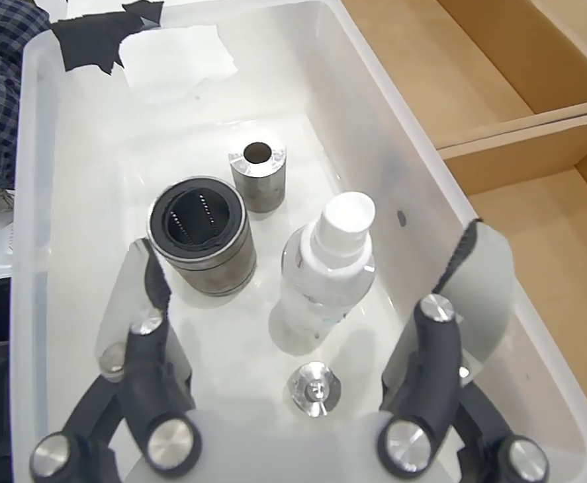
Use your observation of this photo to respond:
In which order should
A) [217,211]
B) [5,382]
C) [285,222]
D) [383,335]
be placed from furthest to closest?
[5,382] → [285,222] → [383,335] → [217,211]

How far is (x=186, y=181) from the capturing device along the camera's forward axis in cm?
17.6

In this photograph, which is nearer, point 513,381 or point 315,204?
point 513,381

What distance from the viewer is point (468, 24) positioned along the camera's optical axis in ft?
1.067

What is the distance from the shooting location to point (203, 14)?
0.628ft

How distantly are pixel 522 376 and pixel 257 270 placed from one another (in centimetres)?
16.3

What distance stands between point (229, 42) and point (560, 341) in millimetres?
312

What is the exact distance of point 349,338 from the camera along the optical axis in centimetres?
21.1

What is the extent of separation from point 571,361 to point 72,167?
0.363 meters

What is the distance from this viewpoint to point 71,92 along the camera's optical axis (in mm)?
204

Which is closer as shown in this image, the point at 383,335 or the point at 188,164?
the point at 383,335

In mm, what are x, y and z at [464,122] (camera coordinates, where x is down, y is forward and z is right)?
(-111, 280, 159)

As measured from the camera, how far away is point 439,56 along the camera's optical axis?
31.5 cm

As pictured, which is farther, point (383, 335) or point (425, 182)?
point (383, 335)

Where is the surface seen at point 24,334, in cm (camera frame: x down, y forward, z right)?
(3.7, 12.3, -10.6)

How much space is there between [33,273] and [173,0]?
1.192 feet

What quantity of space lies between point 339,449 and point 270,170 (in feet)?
0.545

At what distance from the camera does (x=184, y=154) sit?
0.858 ft

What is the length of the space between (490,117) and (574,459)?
27.9 centimetres

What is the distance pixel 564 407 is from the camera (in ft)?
0.357

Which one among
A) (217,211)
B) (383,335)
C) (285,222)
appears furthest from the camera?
(285,222)

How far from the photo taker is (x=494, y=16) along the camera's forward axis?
29.6 centimetres

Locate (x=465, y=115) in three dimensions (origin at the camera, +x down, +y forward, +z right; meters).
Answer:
(-0.119, 0.283, 0.162)
